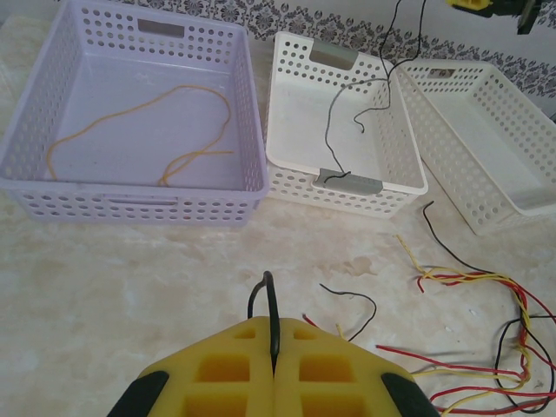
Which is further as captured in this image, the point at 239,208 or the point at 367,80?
the point at 367,80

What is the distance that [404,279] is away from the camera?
0.439 m

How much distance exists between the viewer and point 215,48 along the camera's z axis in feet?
1.794

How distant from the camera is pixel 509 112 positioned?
66.5cm

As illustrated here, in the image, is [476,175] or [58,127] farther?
[476,175]

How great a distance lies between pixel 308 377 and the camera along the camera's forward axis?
0.241 ft

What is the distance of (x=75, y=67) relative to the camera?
491 mm

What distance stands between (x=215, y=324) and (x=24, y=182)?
0.720ft

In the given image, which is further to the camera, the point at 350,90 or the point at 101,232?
the point at 350,90

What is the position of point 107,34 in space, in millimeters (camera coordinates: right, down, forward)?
(-249, -267, 510)

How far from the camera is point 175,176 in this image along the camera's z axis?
1.437ft

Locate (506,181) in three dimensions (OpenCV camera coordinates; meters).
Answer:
(0.421, -0.054, 0.607)

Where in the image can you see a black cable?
(269, 300)

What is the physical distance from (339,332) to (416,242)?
187 mm

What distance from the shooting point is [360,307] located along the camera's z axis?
401 millimetres

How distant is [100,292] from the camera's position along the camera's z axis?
1.117ft

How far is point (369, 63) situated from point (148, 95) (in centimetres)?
36.9

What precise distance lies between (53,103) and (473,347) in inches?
23.35
